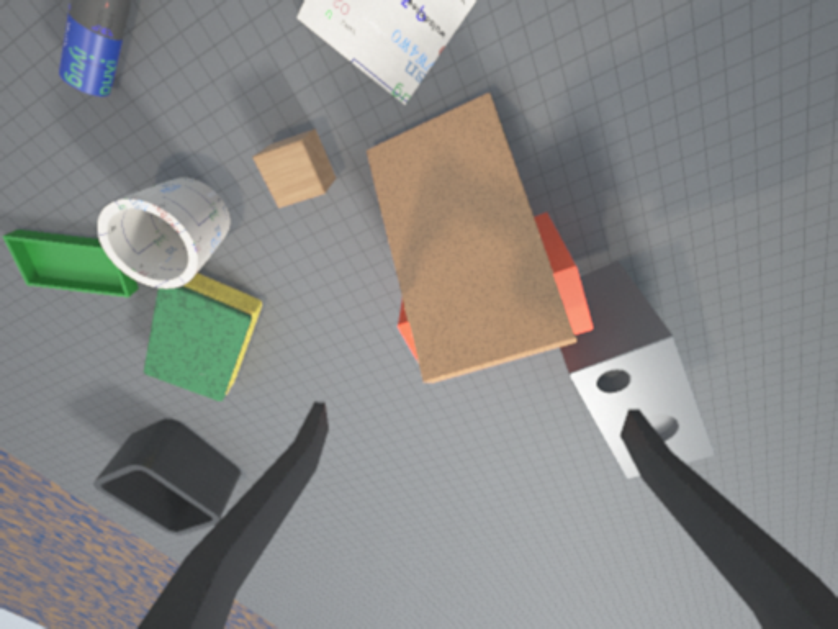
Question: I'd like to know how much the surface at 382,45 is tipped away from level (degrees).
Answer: 10

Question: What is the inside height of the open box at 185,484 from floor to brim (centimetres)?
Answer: 4.3

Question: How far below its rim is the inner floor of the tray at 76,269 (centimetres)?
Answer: 0.9

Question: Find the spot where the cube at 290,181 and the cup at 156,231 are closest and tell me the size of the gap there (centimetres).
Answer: 4.3

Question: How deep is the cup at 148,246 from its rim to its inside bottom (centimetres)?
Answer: 4.7

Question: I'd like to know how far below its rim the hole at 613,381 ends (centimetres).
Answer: 1.2

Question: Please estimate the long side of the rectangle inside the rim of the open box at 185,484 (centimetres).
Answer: 8.5

